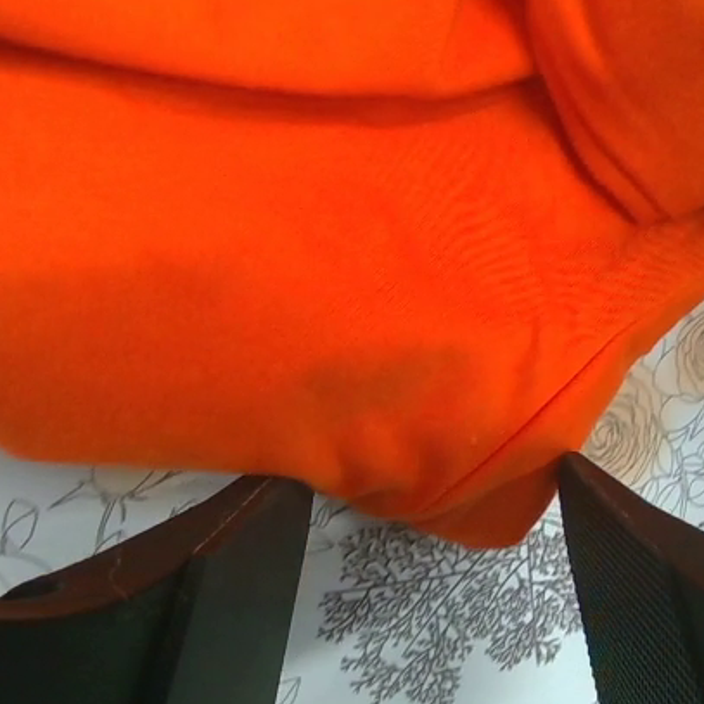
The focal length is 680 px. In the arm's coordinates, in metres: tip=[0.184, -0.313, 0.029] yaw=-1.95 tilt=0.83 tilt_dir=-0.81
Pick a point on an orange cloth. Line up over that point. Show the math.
Orange cloth: pixel (352, 230)
Spot straight below the gripper: (429, 467)
Error right in the image ≈ -0.021 m
Error up in the image ≈ 0.049 m
Image right, in the arm's axes = (cos(yaw), sin(yaw)) = (cos(-1.95), sin(-1.95)) = (-0.370, -0.929)
Image up, in the arm's axes = (-sin(yaw), cos(yaw)) = (0.929, -0.370)
Move = error right · image right + error up · image up = -0.021 · (-0.370, -0.929) + 0.049 · (0.929, -0.370) = (0.053, 0.001) m
Goal = tip + move = (0.184, -0.313) + (0.053, 0.001) = (0.237, -0.312) m
Distance to move = √(0.053² + 0.001²) = 0.053 m
Lined up already (within 0.02 m)? 0.053 ≥ 0.02, so no
